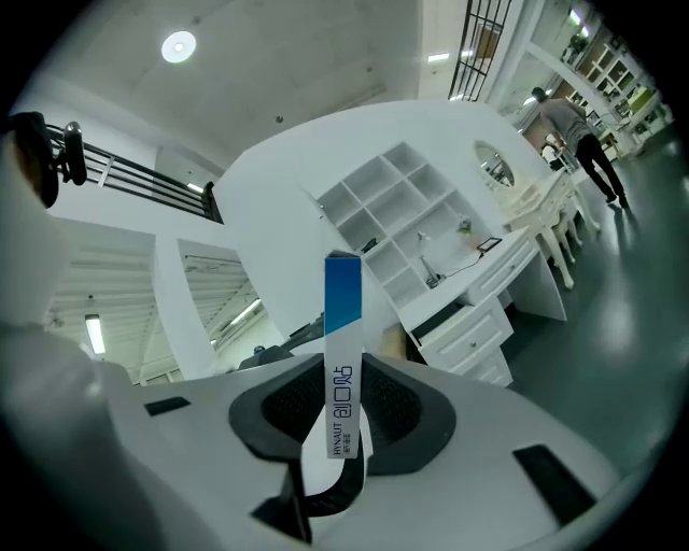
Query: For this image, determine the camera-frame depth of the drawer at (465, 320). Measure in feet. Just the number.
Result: 1.7
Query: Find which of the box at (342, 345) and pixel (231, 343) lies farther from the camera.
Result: pixel (231, 343)
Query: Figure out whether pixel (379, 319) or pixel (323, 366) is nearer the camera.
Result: pixel (323, 366)
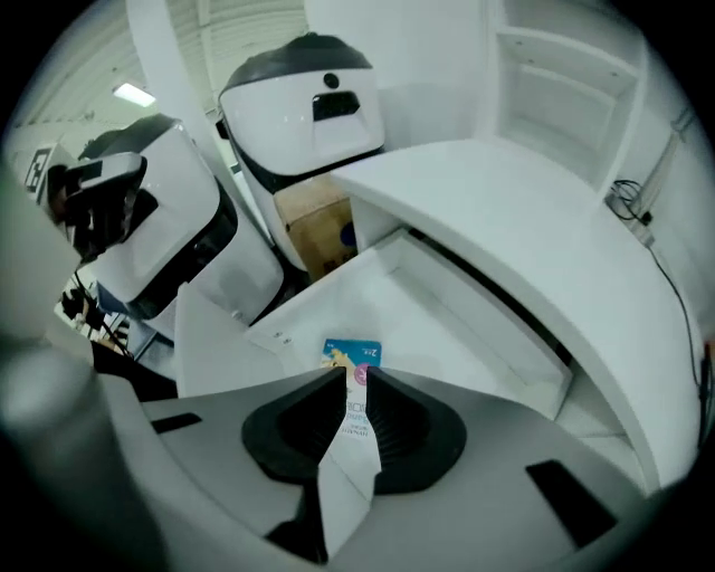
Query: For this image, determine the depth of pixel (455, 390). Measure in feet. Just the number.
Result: 0.2
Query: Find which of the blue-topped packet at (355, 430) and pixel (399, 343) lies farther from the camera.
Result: pixel (399, 343)
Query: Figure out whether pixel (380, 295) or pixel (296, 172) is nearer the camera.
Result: pixel (380, 295)
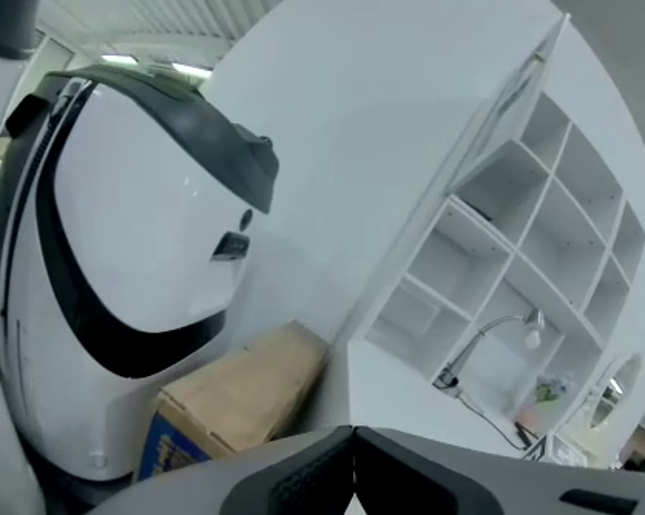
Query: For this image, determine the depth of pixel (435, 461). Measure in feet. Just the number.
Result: 0.2
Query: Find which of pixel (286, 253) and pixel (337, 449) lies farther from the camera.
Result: pixel (286, 253)
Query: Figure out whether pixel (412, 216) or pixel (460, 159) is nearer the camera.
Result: pixel (460, 159)
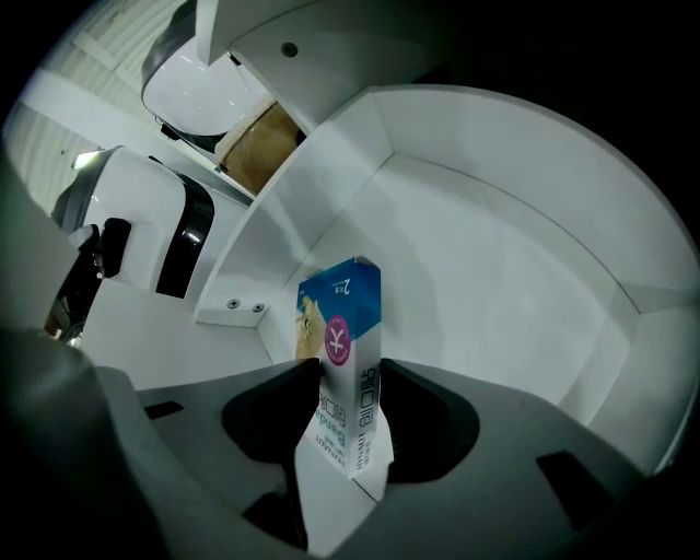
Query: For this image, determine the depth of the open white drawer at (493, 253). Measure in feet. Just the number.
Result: 0.3
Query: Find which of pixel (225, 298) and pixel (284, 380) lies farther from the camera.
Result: pixel (225, 298)
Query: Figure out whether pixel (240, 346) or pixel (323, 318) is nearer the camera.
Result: pixel (323, 318)
